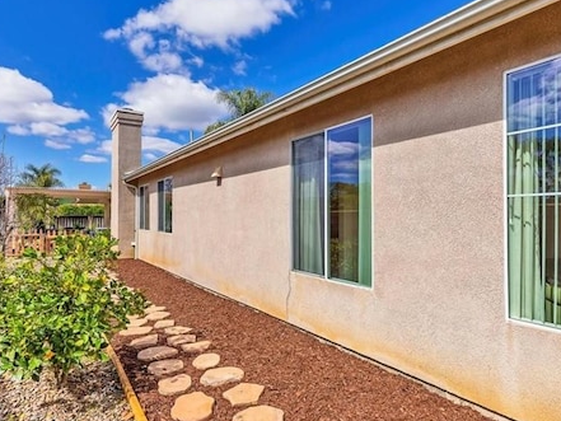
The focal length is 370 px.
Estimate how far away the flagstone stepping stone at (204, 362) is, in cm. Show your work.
Edges: (192, 365), (220, 356)
Real size ≈ 34.6 cm
Size in the image = √((220 − 192)² + (365 − 356)²) = 29 px
Depth = focal length × real size ÷ size in the image = 370 × 34.6 ÷ 29 = 441.4 cm
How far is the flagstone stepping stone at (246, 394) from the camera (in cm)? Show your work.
Edges: (222, 394), (262, 394)
Real size ≈ 37.9 cm
Size in the image = 262 − 222 = 40 px
Depth = focal length × real size ÷ size in the image = 370 × 37.9 ÷ 40 = 350.6 cm
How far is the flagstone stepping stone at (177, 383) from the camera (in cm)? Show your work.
Edges: (157, 390), (192, 380)
Real size ≈ 36.3 cm
Size in the image = √((192 − 157)² + (390 − 380)²) = 36 px
Depth = focal length × real size ÷ size in the image = 370 × 36.3 ÷ 36 = 373.1 cm
